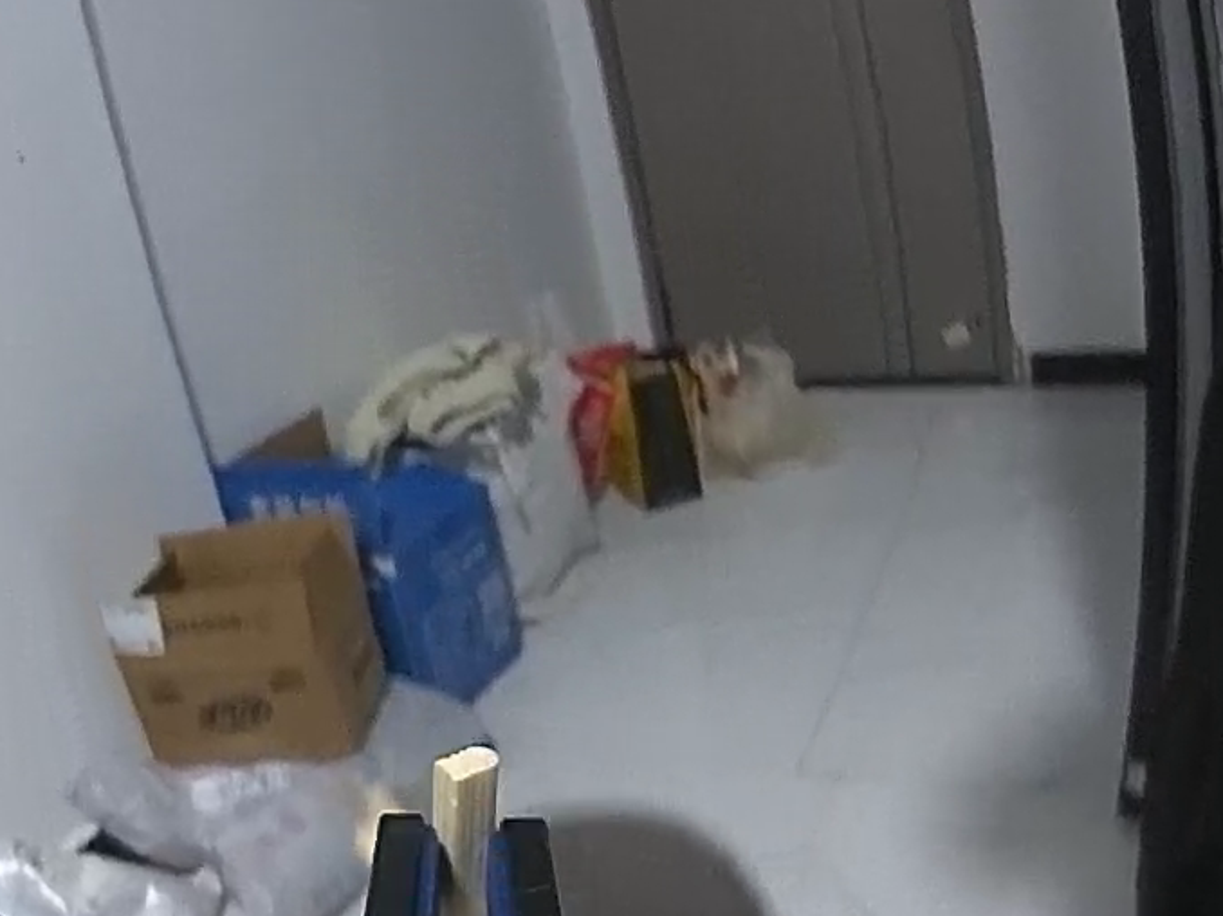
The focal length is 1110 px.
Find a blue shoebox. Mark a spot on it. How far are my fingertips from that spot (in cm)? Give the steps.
Where the fingertips would meet: at (471, 868), depth ≈ 12.9 cm
Blue shoebox: at (430, 541), depth ≈ 139.6 cm
Ahead = object depth - fingertip depth = 139.6 - 12.9 = 126.7 cm
Right of the fingertips ≈ -4.1 cm
Down from the fingertips ≈ -6.2 cm
Distance = √(ahead² + right² + down²) = √(126.7² + (-4.1)² + (-6.2)²) = 126.9 cm
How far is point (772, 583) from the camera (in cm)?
162.9
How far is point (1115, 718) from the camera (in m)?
1.12
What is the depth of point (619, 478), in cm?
201.4
